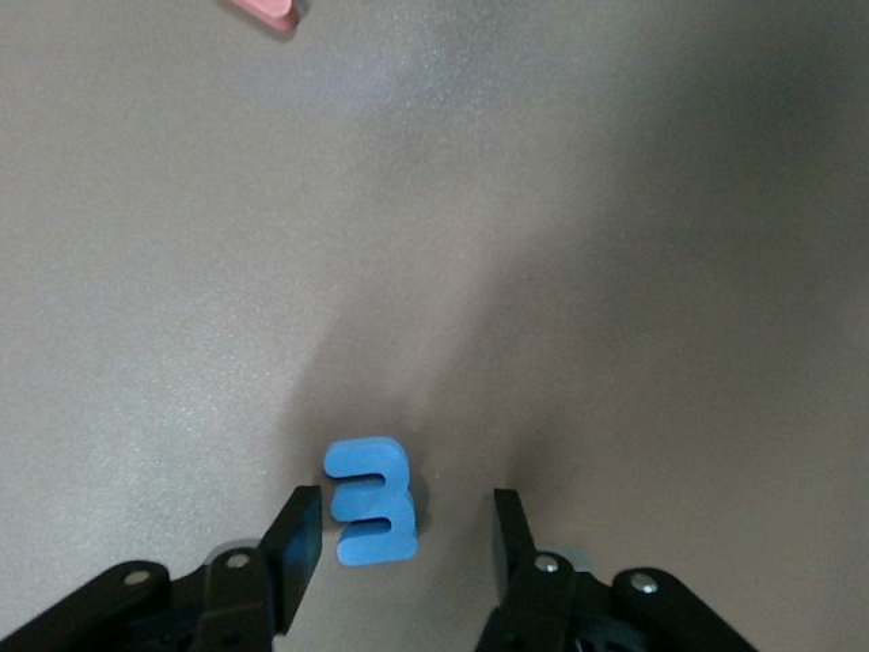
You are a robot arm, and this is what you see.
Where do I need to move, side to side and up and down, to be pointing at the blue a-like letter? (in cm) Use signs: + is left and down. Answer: (0.7, -1.1)
